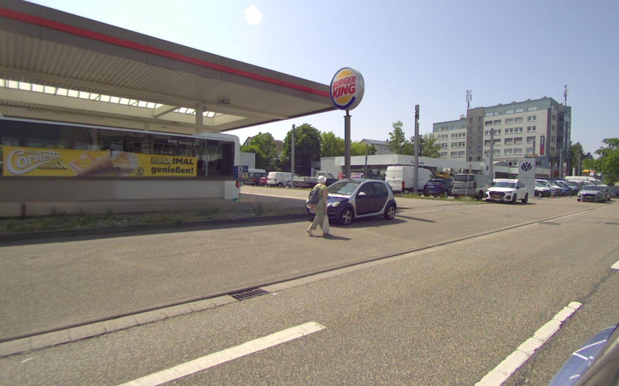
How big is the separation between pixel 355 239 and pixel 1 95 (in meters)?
20.3

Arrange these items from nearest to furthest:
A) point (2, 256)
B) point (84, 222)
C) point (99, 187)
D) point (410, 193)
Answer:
point (2, 256)
point (84, 222)
point (99, 187)
point (410, 193)

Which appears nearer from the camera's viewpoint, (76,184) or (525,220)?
(76,184)

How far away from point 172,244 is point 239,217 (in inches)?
141

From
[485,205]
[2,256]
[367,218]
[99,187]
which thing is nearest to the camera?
[2,256]

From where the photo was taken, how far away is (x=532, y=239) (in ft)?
31.0

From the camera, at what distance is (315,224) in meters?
9.26

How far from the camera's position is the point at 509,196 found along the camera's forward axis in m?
23.5

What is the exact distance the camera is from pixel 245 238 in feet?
27.6

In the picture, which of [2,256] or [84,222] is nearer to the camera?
[2,256]

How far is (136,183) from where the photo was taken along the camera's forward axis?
11720 mm

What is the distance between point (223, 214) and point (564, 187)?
1763 inches

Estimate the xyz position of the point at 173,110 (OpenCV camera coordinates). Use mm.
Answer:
(-8289, -4811, 20565)

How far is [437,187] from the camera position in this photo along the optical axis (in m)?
27.0

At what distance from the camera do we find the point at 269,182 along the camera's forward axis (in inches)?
1706

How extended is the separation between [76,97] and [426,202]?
2199 cm

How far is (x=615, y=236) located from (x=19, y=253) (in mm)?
15011

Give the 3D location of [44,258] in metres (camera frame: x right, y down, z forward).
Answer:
(-4.60, 1.11, 5.96)

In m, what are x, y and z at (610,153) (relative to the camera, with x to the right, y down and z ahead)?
(51.48, -6.43, 57.57)

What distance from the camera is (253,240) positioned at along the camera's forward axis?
816cm

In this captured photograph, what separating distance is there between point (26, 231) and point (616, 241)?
47.6 feet

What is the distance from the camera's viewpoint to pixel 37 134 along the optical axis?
32.7ft

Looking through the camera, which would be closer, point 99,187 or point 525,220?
point 99,187
